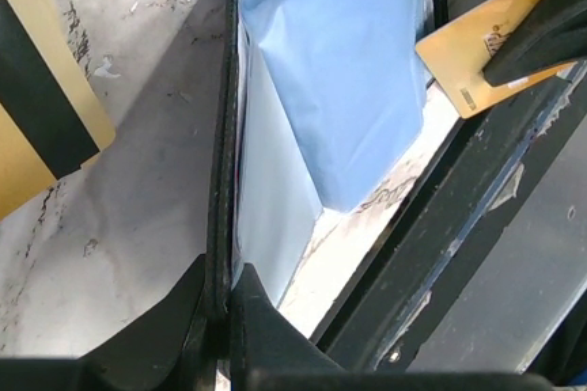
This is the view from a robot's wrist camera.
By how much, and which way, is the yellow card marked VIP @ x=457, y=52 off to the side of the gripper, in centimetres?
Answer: Right 9 cm
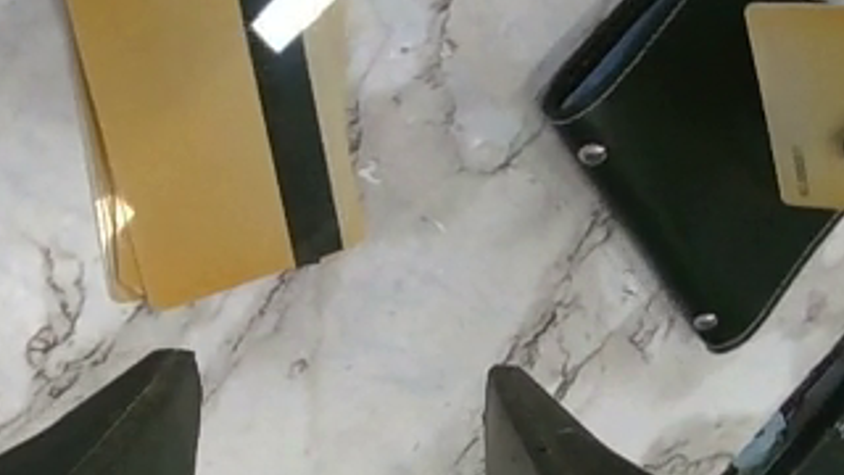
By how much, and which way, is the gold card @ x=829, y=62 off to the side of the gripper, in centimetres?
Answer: Right 11 cm
